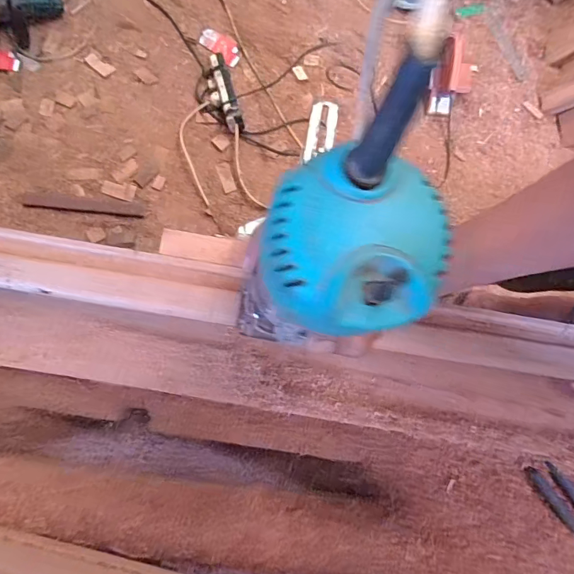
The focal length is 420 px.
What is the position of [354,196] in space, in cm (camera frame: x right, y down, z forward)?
(2.4, -3.2, 15.1)

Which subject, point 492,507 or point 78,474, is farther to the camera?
point 492,507

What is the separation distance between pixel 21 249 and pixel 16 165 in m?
1.033

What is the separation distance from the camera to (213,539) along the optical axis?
1.270 feet

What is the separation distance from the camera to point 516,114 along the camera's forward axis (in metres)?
1.388

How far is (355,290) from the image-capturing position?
151 mm

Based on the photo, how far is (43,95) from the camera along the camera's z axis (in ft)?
4.123

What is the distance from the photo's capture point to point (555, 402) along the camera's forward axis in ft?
1.434

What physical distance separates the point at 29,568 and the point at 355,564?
284 millimetres

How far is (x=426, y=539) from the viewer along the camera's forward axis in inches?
16.73

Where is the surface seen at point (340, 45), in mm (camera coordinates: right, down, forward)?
(180, -818, 1414)

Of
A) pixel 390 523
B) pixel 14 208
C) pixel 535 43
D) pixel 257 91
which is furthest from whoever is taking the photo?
pixel 535 43

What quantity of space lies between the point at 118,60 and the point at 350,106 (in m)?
0.754

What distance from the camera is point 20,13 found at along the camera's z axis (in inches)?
48.85

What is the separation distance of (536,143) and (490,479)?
1.293 m

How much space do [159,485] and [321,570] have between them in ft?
0.580

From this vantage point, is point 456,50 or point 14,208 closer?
point 14,208

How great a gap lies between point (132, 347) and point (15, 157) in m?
1.081

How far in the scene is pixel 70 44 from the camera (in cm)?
133.1

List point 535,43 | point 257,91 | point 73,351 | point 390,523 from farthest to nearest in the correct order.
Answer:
point 535,43 > point 257,91 > point 390,523 > point 73,351

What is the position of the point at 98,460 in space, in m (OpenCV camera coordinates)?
(-0.240, 0.220, 0.532)

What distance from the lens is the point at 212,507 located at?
16.02 inches

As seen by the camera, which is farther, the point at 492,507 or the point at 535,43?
the point at 535,43
